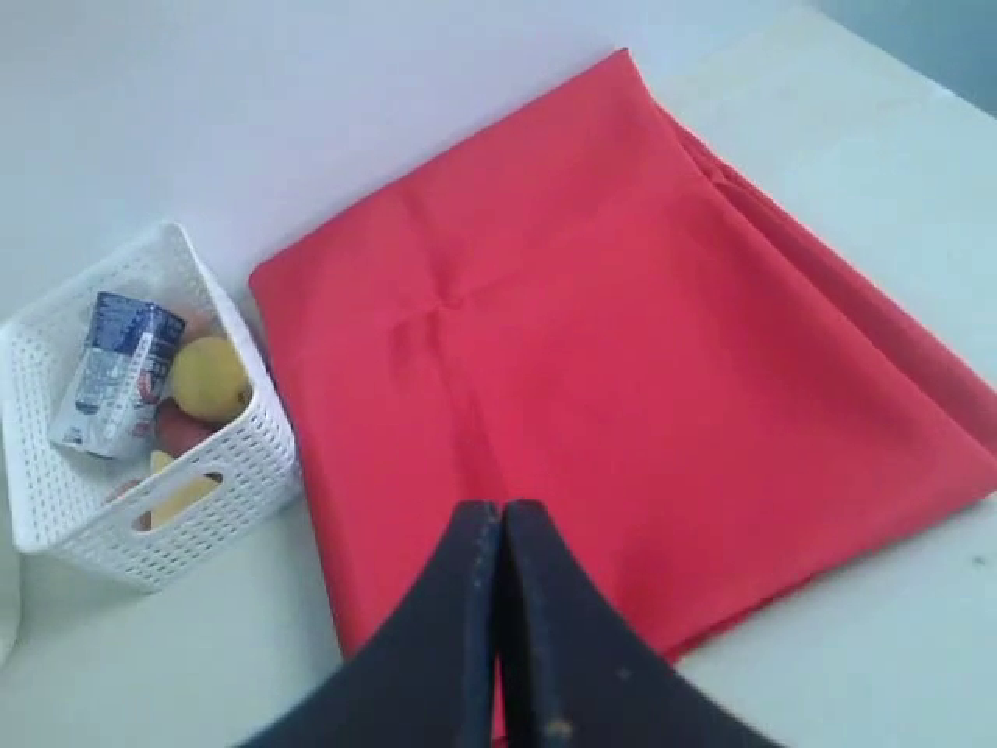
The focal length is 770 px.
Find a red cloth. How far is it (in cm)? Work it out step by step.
Location: (623, 343)
Edges: (314, 528), (837, 256)
Size in the image = √((837 − 314)² + (528 − 256)²) = 590 px
True size ≈ 33.5 cm
Distance from the camera = focal length × true size ÷ size in the image = 770 × 33.5 ÷ 590 = 43.7 cm
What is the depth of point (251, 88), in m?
0.467
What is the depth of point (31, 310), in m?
0.528
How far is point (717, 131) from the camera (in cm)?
56.0
